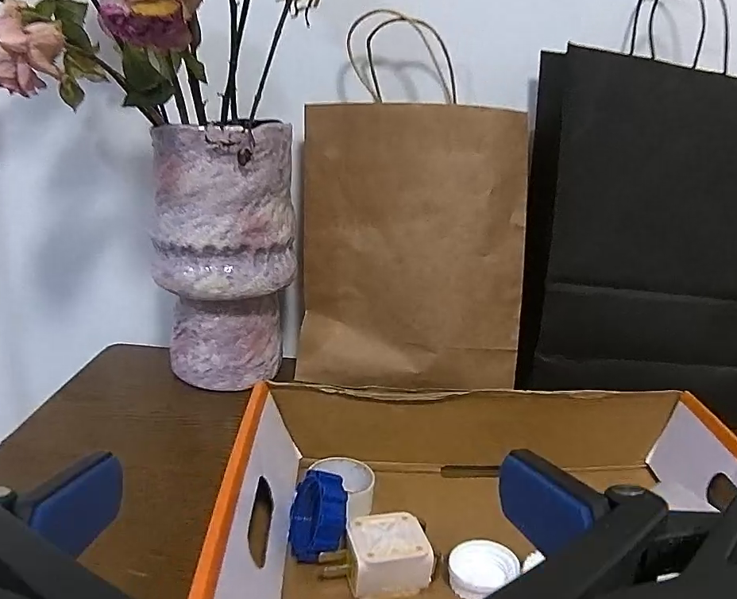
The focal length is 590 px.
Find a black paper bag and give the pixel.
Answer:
[663, 223]

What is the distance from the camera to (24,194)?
606mm

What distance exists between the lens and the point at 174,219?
1.560ft

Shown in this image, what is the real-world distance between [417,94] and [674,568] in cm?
52.8

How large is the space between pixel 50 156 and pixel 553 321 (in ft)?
1.83

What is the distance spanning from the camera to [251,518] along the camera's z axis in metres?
0.29

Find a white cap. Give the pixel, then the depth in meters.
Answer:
(481, 565), 0.315 meters

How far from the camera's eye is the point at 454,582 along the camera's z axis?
0.31 metres

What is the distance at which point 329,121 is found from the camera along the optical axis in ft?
1.74

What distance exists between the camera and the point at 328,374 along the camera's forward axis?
558 millimetres

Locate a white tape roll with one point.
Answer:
(352, 476)

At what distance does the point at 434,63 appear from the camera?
54.2cm

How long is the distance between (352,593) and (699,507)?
254 millimetres

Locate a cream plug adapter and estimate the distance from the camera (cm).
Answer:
(385, 554), 29.8 cm

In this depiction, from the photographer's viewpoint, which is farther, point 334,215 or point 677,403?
point 334,215

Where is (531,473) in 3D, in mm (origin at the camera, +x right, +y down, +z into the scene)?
(37, 38, 126)

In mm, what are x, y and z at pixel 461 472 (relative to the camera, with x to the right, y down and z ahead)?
(72, 129, 431)

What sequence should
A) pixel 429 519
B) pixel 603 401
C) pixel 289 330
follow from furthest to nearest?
pixel 289 330 → pixel 603 401 → pixel 429 519

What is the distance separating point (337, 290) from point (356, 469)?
0.21 metres

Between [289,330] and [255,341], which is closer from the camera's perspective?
[255,341]

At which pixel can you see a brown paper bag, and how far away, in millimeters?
(411, 231), 526 millimeters

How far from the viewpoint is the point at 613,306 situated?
48.6 centimetres
